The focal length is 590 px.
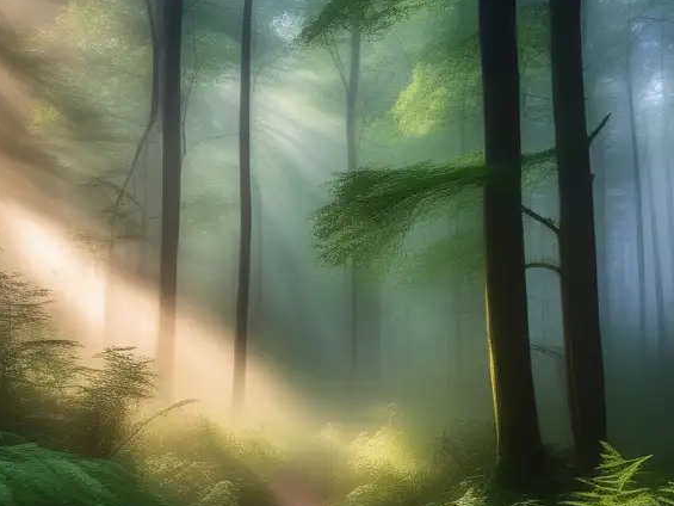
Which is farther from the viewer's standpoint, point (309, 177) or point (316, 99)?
point (309, 177)

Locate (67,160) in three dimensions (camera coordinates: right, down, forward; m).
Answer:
(-11.52, -3.91, 24.59)

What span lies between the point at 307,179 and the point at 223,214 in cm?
1280

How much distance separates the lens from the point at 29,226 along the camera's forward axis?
81.4ft

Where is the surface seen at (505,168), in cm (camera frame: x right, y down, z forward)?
(197, -98, 712)

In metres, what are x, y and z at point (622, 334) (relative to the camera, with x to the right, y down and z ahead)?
(13.99, 4.09, 29.68)

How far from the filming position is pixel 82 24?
18612 mm

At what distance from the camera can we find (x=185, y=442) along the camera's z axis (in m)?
8.67

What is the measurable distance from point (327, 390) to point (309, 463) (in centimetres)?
1260

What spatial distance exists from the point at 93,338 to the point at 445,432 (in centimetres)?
2179

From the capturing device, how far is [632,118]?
2412 centimetres

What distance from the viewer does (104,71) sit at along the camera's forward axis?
67.6ft

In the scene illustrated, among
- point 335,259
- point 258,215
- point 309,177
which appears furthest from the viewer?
point 309,177

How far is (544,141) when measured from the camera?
23.8 m

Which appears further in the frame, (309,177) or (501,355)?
(309,177)

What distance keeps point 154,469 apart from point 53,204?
836 inches

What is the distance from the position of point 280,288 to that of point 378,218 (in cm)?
3353

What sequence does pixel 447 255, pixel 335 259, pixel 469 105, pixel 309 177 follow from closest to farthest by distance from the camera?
pixel 335 259 → pixel 447 255 → pixel 469 105 → pixel 309 177

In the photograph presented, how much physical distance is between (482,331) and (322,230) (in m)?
18.5

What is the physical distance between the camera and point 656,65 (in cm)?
2716

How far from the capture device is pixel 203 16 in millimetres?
18341

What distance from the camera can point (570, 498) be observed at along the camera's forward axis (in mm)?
6455

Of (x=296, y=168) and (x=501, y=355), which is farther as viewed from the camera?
(x=296, y=168)
